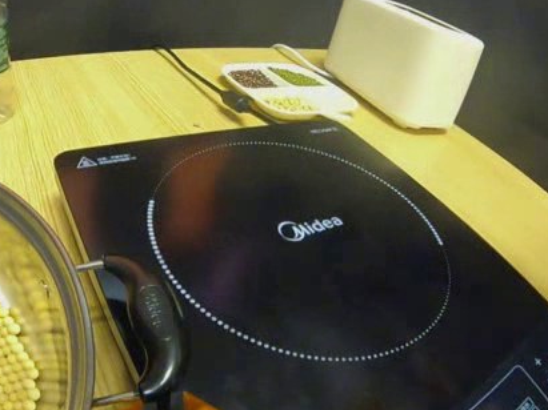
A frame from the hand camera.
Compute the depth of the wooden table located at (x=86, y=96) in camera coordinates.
45.5 centimeters

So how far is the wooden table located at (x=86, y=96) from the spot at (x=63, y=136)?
10.8 centimeters

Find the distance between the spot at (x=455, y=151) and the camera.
50.5 centimeters

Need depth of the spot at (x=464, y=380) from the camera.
18.1 centimeters

